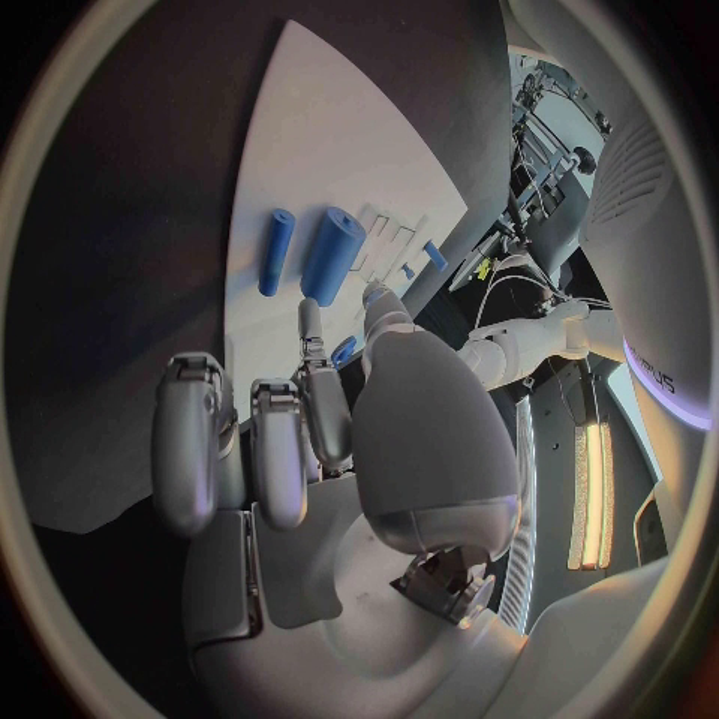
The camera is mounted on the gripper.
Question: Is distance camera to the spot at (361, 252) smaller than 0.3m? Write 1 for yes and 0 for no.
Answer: 1

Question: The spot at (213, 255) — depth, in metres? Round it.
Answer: 0.10m

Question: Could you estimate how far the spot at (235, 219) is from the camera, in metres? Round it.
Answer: 0.09m

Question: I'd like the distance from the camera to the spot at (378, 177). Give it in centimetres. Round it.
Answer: 14cm

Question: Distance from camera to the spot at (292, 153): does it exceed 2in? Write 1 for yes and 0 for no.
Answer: 1

